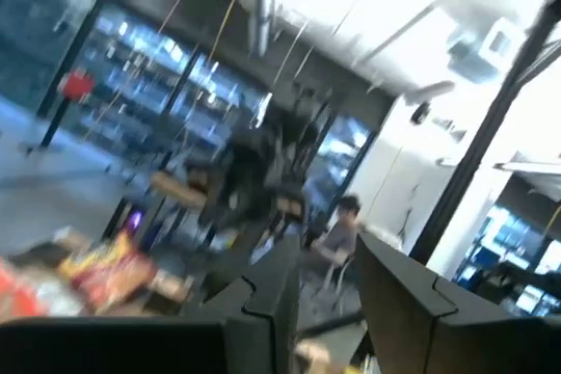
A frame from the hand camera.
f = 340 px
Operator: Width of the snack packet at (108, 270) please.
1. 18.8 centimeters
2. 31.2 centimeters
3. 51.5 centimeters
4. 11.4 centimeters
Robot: 4
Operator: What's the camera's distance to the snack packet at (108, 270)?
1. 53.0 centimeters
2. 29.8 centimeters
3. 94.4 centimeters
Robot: 1
